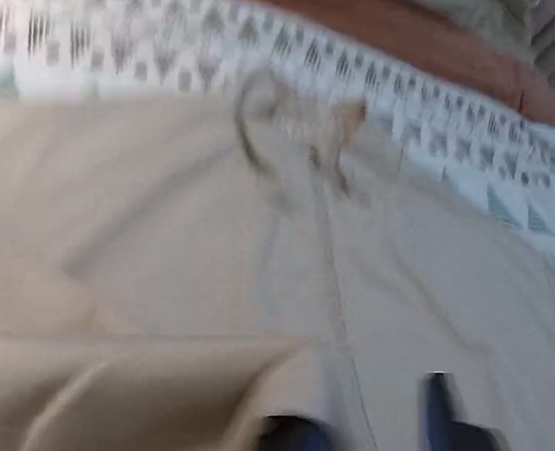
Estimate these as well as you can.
Of the point at (38, 242) and the point at (142, 162), the shallower in depth is the point at (38, 242).
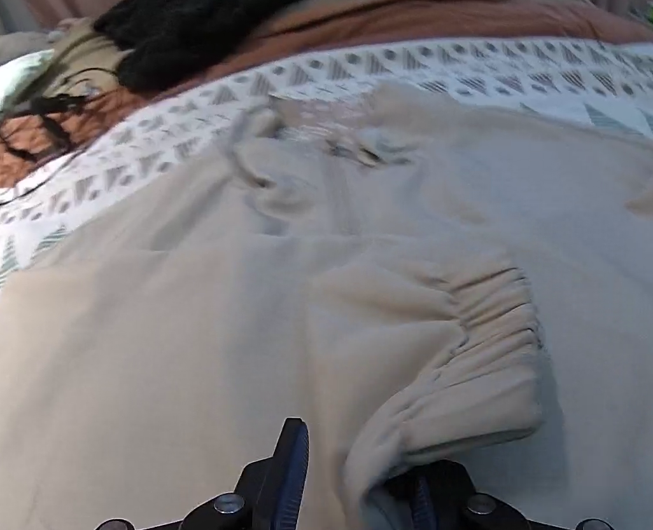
Of the point at (545, 140) and the point at (521, 73), the shallower in depth is the point at (545, 140).
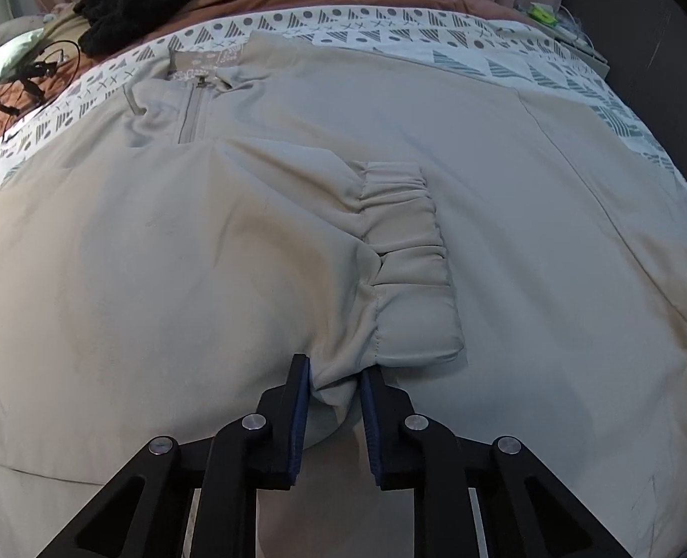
Of the point at (223, 38) and the point at (93, 191), the shallower in depth is the point at (93, 191).
